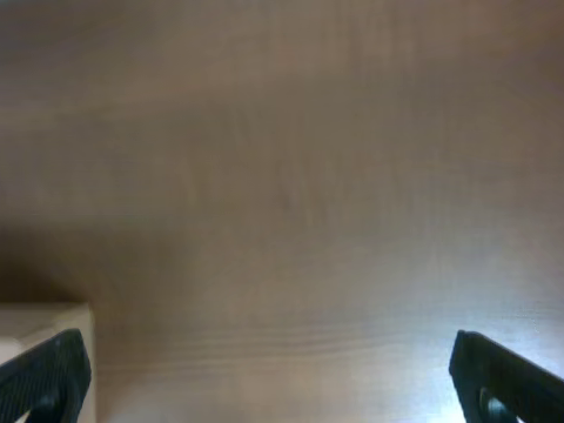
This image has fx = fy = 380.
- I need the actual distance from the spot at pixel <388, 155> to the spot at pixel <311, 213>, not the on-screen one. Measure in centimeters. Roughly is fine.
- 9 cm
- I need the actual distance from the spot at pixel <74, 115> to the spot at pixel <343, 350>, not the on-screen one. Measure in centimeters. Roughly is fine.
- 36 cm
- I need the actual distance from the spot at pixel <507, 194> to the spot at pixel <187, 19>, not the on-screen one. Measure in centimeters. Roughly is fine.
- 36 cm
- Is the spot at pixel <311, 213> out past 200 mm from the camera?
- Yes
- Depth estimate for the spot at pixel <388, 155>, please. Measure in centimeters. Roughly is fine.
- 37 cm
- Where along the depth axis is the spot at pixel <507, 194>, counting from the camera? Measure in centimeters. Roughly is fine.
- 36 cm
